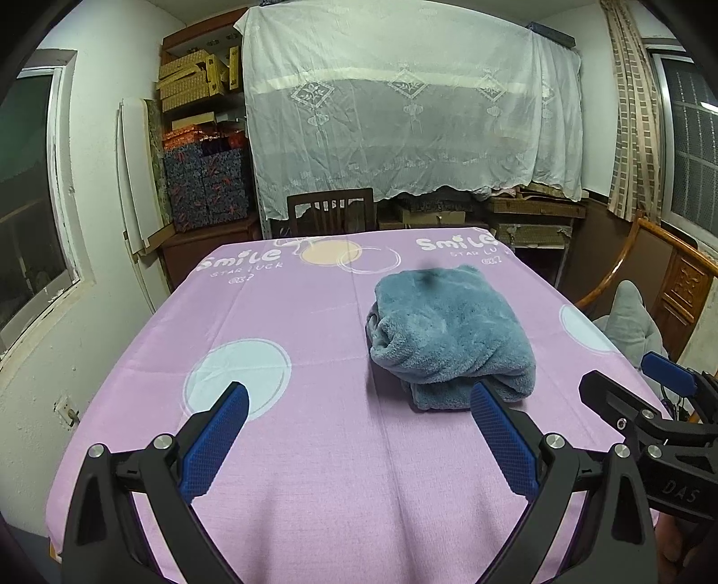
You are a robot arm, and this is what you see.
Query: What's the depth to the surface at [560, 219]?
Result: 1263 mm
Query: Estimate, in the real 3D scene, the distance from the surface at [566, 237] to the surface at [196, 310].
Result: 1828 mm
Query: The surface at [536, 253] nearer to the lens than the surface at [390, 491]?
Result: no
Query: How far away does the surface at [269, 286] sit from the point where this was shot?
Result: 557 mm
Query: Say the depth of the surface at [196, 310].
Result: 483 mm
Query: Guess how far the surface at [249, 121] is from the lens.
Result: 969 mm
